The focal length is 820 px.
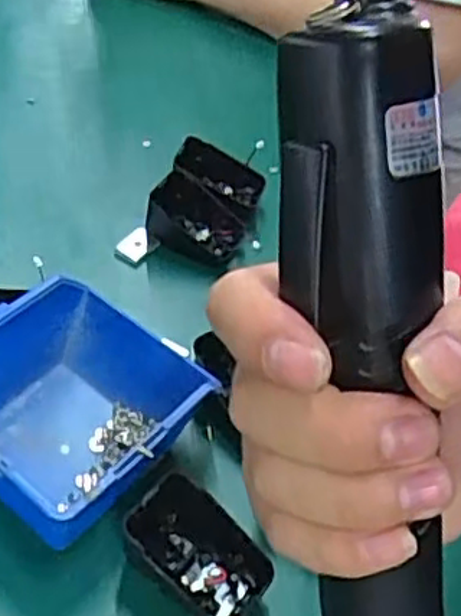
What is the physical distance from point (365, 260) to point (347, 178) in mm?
21

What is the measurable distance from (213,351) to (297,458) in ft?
0.870

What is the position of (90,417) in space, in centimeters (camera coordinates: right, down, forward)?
(-7.9, 6.1, 46.8)

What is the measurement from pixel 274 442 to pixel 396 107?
8.7 centimetres

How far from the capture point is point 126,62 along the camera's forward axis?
30.41 inches

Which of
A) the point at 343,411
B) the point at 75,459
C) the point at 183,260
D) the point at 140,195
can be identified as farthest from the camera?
the point at 140,195

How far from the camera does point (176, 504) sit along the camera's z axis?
402 millimetres

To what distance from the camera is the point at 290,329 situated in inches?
7.46

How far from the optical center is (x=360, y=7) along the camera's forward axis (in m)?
0.182

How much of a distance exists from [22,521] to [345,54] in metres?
0.325

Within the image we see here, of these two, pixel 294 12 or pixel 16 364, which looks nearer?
pixel 16 364

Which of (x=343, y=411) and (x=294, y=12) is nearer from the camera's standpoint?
(x=343, y=411)

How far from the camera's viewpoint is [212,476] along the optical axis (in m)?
0.469

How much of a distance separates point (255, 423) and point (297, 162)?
0.219ft

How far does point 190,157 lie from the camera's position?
0.602m

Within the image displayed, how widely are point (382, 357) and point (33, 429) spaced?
11.60 inches

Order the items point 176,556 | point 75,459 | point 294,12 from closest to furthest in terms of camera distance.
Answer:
point 176,556 < point 75,459 < point 294,12

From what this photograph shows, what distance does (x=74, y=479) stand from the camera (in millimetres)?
436

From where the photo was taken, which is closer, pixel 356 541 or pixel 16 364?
pixel 356 541

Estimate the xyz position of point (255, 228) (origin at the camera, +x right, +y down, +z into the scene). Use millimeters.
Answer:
(19, -59, 603)

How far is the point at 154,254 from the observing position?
56.4cm

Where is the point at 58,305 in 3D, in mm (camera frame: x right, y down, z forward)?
(-97, -2, 461)

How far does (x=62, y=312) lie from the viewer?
46.6 cm
